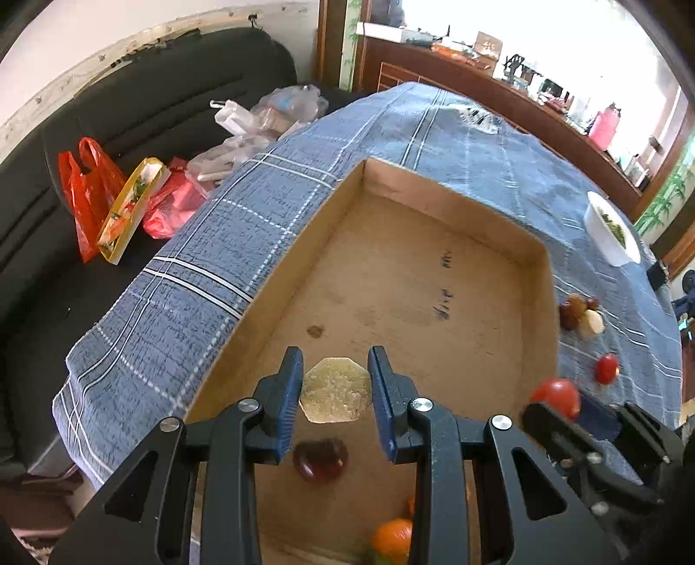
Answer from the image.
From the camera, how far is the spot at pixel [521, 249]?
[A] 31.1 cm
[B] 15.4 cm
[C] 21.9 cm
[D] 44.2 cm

[C] 21.9 cm

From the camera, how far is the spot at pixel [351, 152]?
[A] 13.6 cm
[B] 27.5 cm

[B] 27.5 cm

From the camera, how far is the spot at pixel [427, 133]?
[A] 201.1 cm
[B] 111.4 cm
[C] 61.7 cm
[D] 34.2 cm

[D] 34.2 cm

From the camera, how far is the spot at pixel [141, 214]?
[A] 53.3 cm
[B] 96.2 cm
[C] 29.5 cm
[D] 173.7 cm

[A] 53.3 cm

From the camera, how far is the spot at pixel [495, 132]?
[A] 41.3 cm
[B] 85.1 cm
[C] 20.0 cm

[A] 41.3 cm

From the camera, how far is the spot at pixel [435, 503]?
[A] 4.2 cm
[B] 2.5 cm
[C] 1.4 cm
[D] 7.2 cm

[A] 4.2 cm

